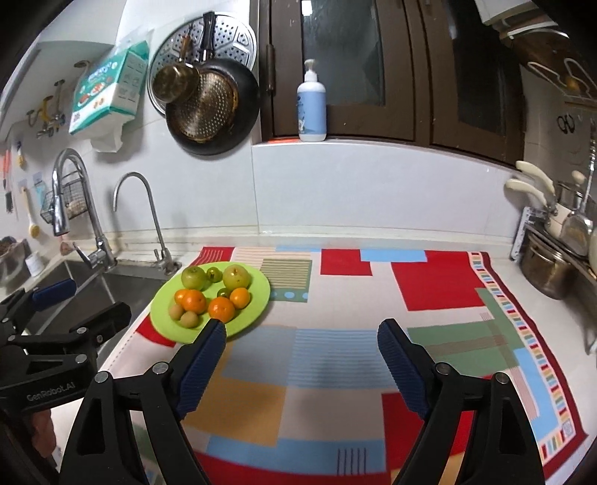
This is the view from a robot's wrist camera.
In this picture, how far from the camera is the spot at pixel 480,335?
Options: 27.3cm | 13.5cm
27.3cm

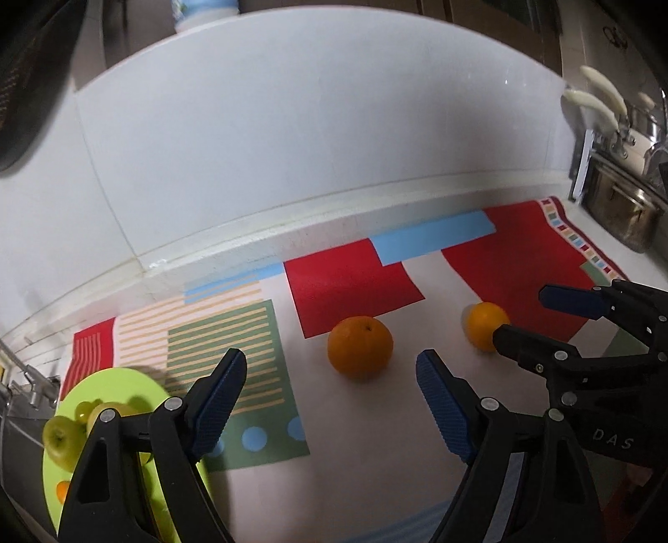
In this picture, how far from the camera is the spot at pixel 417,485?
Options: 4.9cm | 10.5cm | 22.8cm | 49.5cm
10.5cm

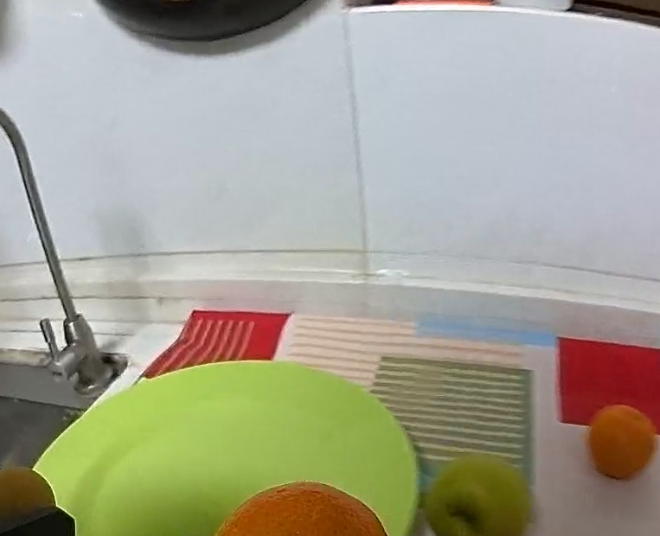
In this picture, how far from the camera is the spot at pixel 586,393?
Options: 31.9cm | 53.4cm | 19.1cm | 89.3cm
31.9cm

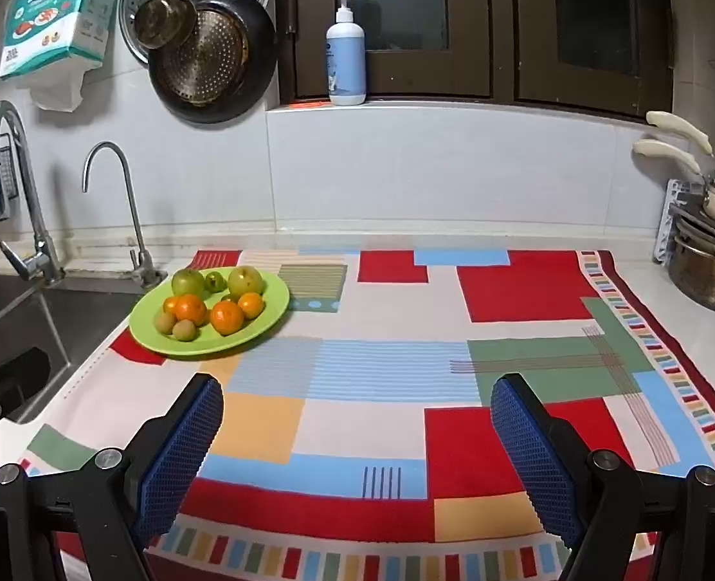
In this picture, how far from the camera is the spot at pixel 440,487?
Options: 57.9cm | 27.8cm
27.8cm

